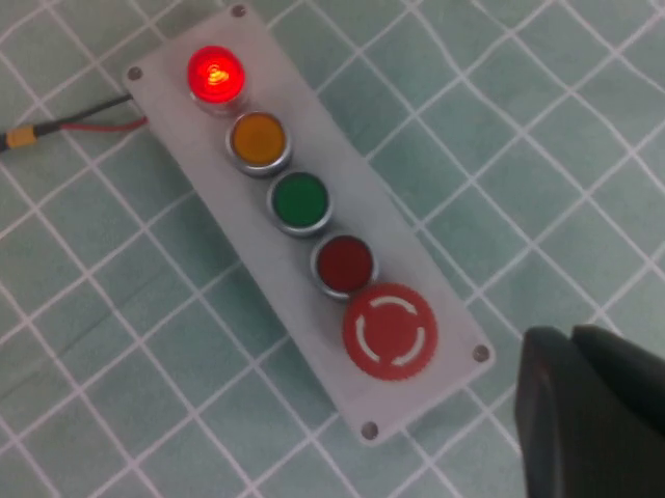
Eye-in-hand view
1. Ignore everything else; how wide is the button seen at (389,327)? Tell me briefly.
Roughly 3.8 centimeters.
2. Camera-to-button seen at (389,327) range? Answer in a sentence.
It's 25.4 centimeters away.
